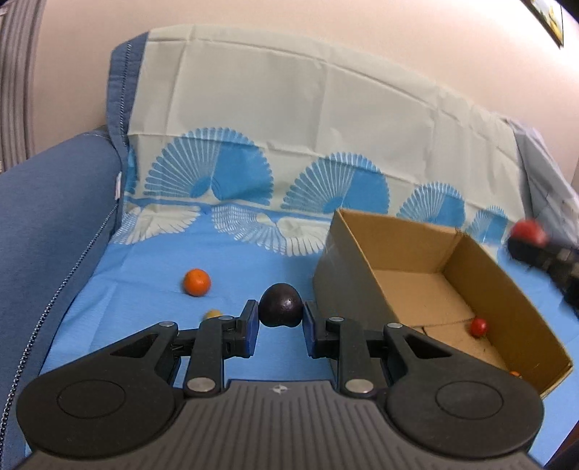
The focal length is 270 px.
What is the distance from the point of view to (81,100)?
0.549 metres

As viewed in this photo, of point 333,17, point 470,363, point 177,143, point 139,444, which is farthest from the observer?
point 333,17

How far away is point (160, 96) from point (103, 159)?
17.4 centimetres

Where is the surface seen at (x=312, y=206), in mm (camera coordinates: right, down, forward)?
(68, -80, 604)

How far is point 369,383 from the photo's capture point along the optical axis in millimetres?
60

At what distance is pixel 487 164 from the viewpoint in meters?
0.652

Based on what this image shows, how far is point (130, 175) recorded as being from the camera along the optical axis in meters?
0.493

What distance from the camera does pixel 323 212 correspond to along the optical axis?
618 mm

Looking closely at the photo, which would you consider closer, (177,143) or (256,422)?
(256,422)

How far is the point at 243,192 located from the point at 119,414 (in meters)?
0.543

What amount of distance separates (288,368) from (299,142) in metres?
0.440

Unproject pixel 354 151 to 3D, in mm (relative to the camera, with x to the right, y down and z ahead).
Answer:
(163, -206, 573)

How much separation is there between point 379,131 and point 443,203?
292 millimetres

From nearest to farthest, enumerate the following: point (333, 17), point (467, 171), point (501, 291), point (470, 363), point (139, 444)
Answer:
point (139, 444) < point (470, 363) < point (501, 291) < point (333, 17) < point (467, 171)

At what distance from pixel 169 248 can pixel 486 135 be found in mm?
927

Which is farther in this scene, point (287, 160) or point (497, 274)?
point (287, 160)

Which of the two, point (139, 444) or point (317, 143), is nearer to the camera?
point (139, 444)

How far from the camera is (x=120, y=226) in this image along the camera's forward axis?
48.4 centimetres

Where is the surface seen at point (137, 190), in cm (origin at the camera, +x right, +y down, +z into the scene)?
(-30.5, -10.9, 50.5)

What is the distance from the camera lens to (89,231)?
0.348 m

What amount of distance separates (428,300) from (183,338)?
1.412 ft

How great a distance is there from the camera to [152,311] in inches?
12.65

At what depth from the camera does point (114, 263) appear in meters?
0.375
